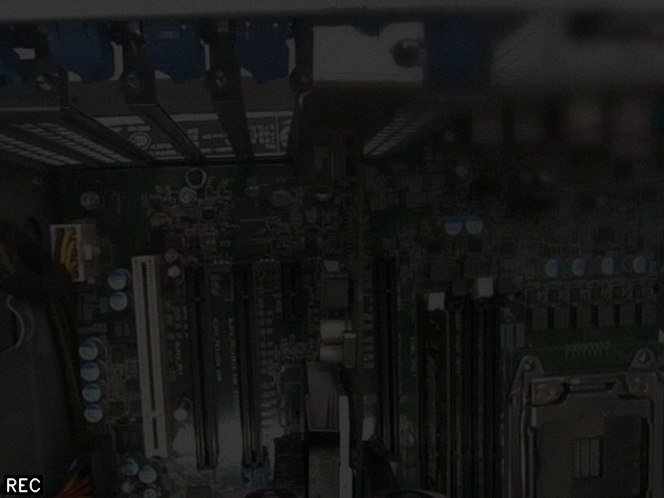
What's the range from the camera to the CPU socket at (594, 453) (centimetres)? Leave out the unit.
25.9
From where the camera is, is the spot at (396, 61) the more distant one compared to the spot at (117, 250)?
no
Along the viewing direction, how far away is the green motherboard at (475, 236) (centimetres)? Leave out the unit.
25.2
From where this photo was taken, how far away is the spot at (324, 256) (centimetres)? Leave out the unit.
24.6
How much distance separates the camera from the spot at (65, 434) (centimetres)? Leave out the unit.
22.9
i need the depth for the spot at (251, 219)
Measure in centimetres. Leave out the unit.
24.2
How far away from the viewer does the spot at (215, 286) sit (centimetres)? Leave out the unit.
24.0
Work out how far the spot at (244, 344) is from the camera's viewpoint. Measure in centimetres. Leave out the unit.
24.1
